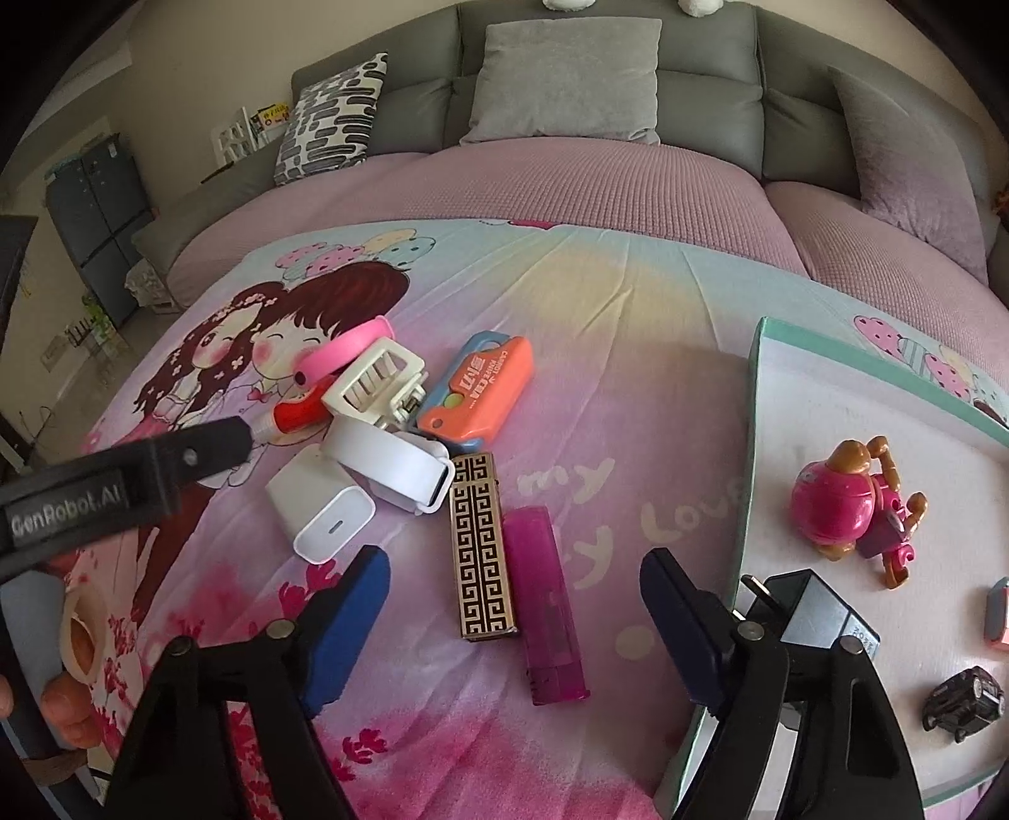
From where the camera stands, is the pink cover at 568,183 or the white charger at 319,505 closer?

white charger

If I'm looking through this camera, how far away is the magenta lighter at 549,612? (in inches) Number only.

5.2

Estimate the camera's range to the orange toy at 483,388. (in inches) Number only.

7.2

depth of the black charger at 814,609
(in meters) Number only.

0.083

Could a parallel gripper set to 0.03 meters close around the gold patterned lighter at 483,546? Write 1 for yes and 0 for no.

1

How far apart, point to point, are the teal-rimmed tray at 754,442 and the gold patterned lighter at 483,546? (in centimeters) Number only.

11.5

